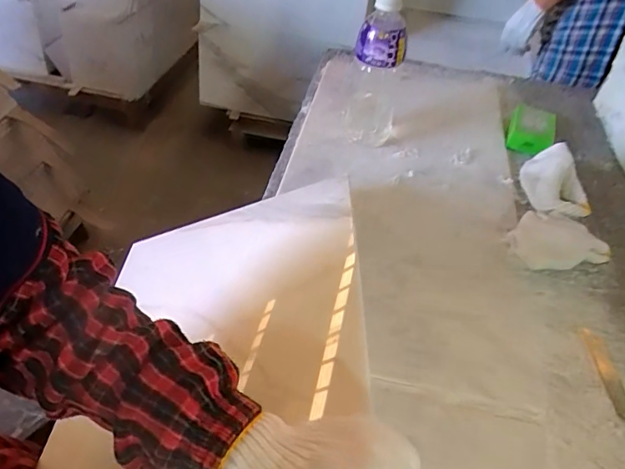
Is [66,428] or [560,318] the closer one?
[66,428]

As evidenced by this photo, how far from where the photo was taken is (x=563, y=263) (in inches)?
20.83

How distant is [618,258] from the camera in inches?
22.05

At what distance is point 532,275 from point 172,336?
403 mm

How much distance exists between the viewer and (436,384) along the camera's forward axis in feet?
1.413

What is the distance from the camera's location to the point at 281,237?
1.736ft

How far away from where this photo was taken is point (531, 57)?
1.215m

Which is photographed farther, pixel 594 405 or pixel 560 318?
pixel 560 318

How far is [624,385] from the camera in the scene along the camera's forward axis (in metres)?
0.449

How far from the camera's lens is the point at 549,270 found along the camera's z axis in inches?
20.96

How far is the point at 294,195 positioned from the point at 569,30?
961 millimetres

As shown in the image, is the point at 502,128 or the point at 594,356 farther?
the point at 502,128

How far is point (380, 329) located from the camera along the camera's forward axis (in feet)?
1.547

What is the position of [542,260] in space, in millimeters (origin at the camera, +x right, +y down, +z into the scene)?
(262, 30, 534)

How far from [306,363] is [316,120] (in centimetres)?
43.6

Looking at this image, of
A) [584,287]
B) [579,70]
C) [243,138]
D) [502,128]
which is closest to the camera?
[584,287]

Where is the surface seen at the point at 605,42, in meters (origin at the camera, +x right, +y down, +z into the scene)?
(0.718, -0.471, 1.150)

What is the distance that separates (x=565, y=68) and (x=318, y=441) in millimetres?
1224

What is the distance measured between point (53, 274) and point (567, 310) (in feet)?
1.598

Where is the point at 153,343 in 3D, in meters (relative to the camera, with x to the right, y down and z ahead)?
(-0.106, 0.073, 0.313)

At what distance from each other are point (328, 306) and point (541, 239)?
0.286 m

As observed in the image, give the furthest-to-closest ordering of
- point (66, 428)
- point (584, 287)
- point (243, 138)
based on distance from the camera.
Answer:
point (243, 138)
point (584, 287)
point (66, 428)

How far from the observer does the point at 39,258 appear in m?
0.279
